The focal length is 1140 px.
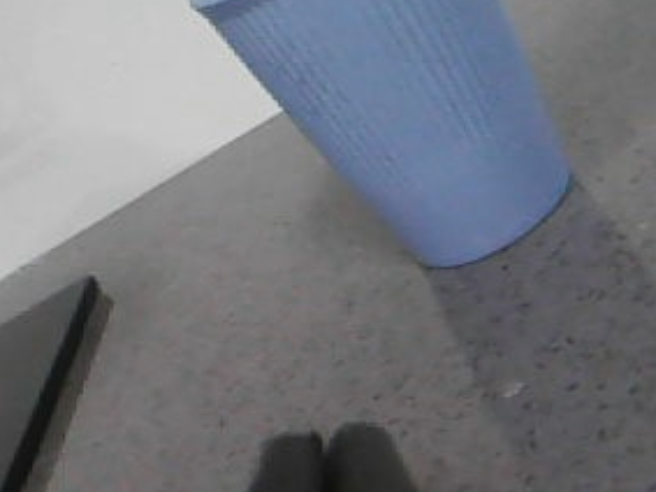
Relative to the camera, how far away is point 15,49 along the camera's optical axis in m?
0.577

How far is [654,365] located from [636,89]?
14.9 centimetres

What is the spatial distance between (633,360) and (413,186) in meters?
0.089

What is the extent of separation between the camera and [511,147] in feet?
1.054

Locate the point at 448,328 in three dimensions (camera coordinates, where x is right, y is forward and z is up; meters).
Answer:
(0.033, 0.315, -0.023)

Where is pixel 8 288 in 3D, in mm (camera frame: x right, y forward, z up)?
(-169, 606, -23)

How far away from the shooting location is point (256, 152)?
55.7 centimetres

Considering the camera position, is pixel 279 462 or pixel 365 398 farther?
pixel 365 398

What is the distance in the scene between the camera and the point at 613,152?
34.8cm

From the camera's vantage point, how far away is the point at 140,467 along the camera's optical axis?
0.353 m

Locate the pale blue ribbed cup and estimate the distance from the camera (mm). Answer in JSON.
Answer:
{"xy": [385, 56], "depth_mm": 298}

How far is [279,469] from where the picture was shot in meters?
0.102

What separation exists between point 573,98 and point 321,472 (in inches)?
12.56

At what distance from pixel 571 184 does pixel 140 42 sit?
302 millimetres

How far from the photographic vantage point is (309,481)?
0.099 meters

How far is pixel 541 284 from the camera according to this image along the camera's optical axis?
0.307 metres

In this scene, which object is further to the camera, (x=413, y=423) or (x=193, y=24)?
(x=193, y=24)
